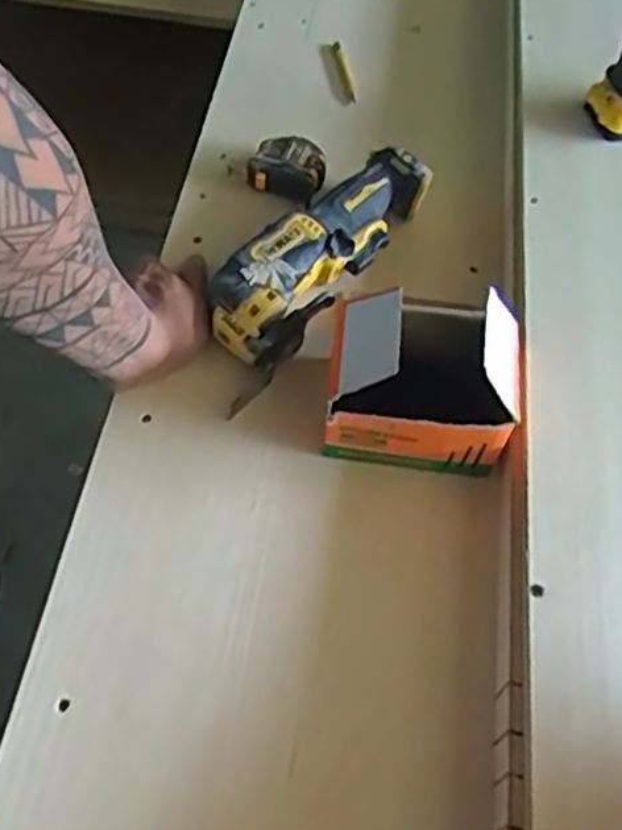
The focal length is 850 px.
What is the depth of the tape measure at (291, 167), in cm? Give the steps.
Edges: (246, 170), (326, 170)
Real span ≈ 7.5 cm
Span in pixels = 326 - 246 = 80 px
Distance from the camera = focal length × real span / span in pixels = 850 × 7.5 / 80 = 79.7 cm
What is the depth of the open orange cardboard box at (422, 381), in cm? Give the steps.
Edges: (328, 380), (521, 380)
Real span ≈ 14.1 cm
Span in pixels = 521 - 328 = 193 px
Distance from the camera = focal length × real span / span in pixels = 850 × 14.1 / 193 = 62.1 cm
